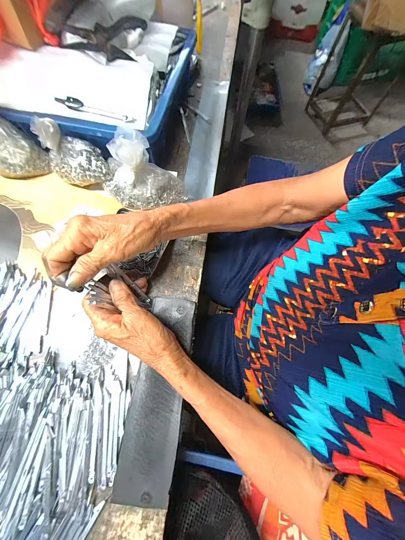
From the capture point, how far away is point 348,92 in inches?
55.42

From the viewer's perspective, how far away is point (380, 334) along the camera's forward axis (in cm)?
17.0

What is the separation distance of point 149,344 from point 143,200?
0.226 metres

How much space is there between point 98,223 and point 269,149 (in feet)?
4.657

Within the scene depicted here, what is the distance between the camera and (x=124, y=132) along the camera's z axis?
275mm

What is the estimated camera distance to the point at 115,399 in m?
0.250

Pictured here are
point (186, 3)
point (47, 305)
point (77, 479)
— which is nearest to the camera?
point (77, 479)

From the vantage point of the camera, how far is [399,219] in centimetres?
19.3

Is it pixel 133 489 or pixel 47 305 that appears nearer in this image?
pixel 133 489

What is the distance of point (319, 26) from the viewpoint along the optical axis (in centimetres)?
160.6

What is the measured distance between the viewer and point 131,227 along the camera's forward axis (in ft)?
0.688

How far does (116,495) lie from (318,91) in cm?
194.3

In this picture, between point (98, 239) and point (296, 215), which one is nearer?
point (98, 239)

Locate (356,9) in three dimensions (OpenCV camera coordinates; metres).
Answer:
(0.698, -1.183, 0.985)

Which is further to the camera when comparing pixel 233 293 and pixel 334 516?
pixel 233 293

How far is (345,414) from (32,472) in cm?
29.7

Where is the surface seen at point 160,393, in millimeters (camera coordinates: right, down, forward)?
(-48, 143, 252)

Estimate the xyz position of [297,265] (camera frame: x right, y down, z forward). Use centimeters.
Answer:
(11.8, -0.5, 27.1)

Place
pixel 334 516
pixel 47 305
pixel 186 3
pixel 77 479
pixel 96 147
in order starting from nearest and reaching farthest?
pixel 334 516 < pixel 77 479 < pixel 47 305 < pixel 96 147 < pixel 186 3

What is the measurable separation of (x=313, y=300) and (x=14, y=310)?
1.246 ft

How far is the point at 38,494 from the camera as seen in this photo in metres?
0.211

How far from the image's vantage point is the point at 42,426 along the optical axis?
22.8 centimetres

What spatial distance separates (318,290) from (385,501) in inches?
6.54
